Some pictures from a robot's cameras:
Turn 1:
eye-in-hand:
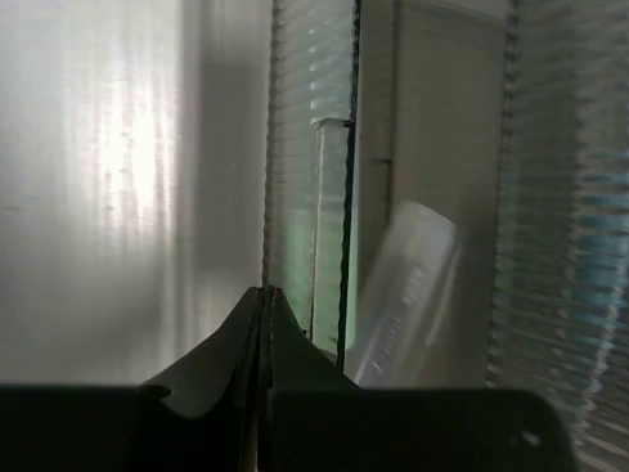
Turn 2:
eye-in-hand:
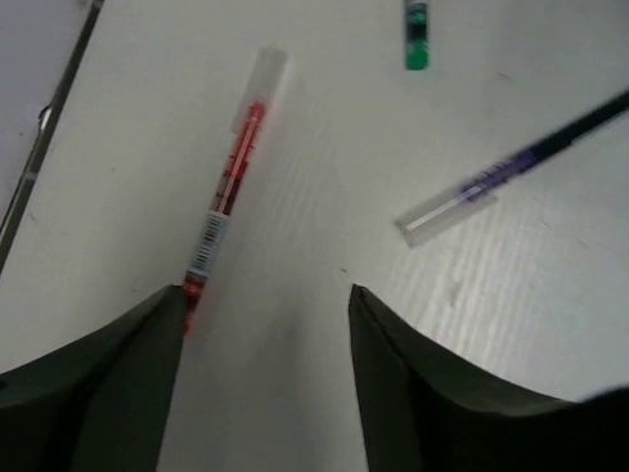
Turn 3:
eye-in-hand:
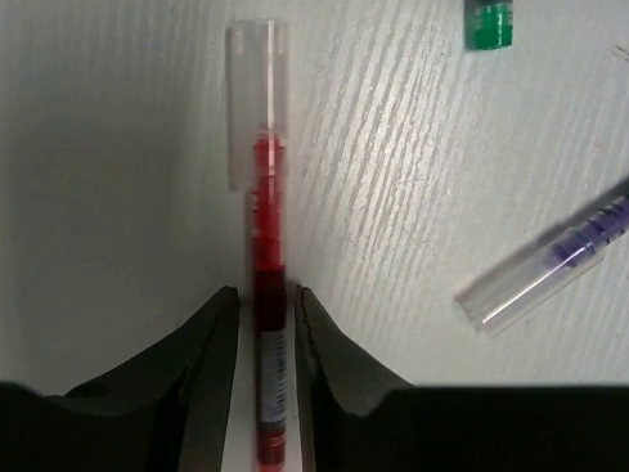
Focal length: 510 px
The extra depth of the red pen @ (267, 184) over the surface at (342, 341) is 4.1 cm.
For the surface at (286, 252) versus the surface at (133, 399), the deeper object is the surface at (286, 252).
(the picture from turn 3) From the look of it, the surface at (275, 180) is 14.2 cm from the camera.
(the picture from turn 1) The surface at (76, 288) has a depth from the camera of 19.1 cm.
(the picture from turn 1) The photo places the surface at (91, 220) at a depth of 19.2 cm.
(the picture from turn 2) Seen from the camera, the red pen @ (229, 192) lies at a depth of 23.5 cm.
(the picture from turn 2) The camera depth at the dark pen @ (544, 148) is 22.8 cm.
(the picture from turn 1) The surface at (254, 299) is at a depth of 13.2 cm.
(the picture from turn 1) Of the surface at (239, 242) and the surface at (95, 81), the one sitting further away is the surface at (239, 242).
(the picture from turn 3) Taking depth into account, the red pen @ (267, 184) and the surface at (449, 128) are 5.4 cm apart.
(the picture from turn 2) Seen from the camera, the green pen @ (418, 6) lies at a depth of 24.0 cm.
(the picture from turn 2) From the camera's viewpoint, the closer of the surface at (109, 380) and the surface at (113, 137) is the surface at (109, 380).
